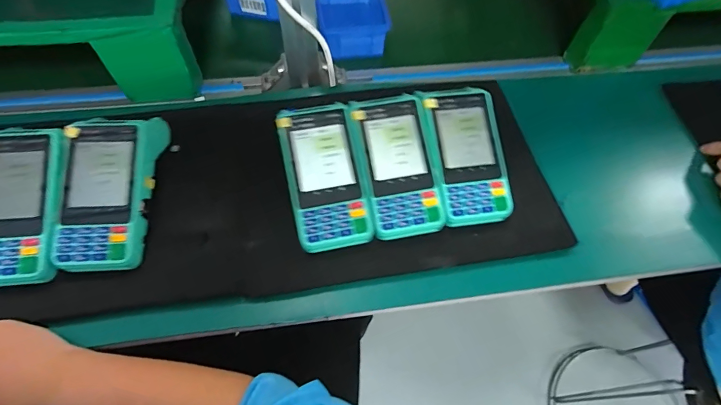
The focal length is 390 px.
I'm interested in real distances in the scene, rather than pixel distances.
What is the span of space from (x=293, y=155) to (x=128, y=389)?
0.25 metres

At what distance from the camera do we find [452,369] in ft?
3.65

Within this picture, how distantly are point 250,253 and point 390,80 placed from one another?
1.008ft

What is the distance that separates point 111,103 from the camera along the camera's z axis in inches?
19.71

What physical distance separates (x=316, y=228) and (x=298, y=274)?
5.0cm

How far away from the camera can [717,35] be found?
647mm

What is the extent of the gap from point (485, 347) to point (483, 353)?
0.063 ft

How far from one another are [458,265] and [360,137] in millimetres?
170

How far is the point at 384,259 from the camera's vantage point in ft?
1.32

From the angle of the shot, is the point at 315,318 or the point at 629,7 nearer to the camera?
the point at 315,318

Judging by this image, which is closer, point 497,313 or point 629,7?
point 629,7

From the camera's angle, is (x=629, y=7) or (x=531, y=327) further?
(x=531, y=327)

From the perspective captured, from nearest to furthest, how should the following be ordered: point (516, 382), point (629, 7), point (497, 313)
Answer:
point (629, 7), point (516, 382), point (497, 313)

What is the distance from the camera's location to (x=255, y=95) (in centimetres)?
51.5

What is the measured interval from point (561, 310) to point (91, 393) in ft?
4.01

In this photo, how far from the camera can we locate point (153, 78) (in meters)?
0.48

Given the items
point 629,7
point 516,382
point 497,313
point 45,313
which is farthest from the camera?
point 497,313

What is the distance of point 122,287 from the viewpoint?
0.37 m

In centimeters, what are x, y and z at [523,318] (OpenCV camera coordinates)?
(48.9, 34.7, 116.1)

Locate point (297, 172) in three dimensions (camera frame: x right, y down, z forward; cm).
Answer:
(-6.4, -3.1, 39.3)

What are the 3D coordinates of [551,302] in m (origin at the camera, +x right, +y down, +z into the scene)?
(0.590, 0.310, 1.194)

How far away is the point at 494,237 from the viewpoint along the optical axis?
0.42 metres

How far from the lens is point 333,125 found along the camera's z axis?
409mm
